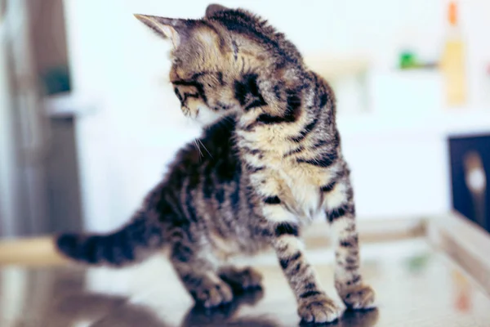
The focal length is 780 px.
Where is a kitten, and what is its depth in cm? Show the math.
Pixel: (243, 169)
Endpoints: (236, 10), (251, 287)
Span in the image = √((251 - 236)² + (287 - 10)²) = 277 px
Real span ≈ 21.0 cm
Depth = focal length × real span / span in the image = 780 × 21.0 / 277 = 59.1 cm
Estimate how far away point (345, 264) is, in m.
0.605
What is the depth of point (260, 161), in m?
0.583
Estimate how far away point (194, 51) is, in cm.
57.0
